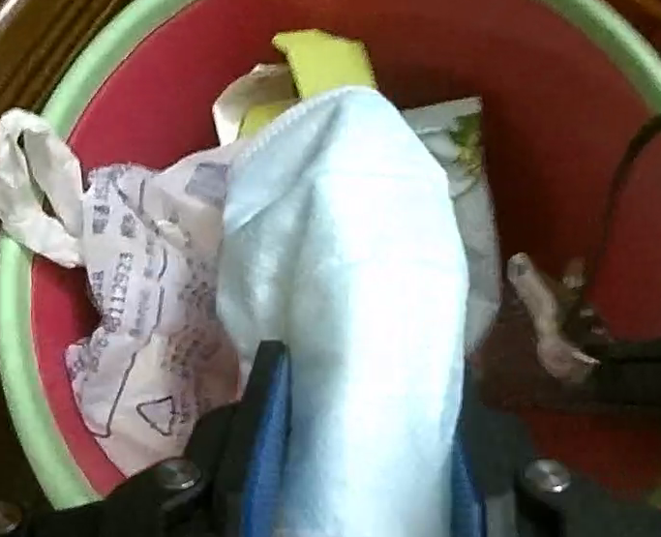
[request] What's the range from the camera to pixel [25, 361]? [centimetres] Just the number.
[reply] 16.2
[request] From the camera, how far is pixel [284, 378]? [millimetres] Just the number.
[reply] 109
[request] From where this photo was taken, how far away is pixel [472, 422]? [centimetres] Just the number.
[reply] 10.0
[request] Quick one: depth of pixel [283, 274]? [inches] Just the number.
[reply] 5.0
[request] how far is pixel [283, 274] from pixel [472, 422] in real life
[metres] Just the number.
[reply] 0.051
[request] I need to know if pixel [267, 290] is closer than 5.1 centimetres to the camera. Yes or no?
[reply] no
